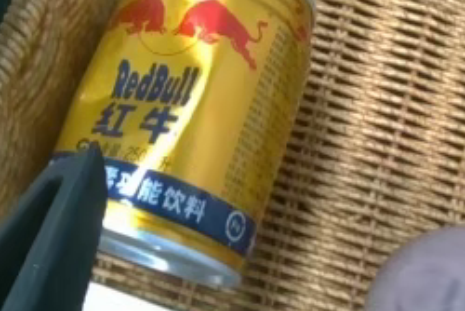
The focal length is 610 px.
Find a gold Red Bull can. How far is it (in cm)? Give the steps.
Location: (188, 97)
Edges: (90, 68), (288, 138)
Apparent span = √((288 - 90)² + (138 - 68)²) = 210 px
Physical span ≈ 6.1 cm
Distance = focal length · physical span / apparent span = 610 · 6.1 / 210 = 17.7 cm
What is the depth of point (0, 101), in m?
0.158
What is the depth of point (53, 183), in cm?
11.5
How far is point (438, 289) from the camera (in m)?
0.175
